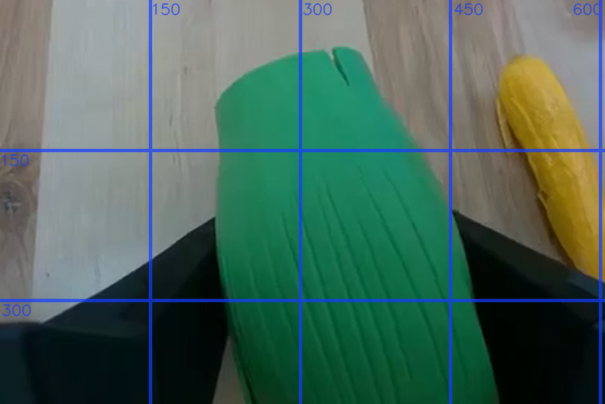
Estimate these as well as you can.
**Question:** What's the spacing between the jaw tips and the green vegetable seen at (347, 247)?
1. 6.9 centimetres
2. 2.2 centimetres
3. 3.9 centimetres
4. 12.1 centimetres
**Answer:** 3

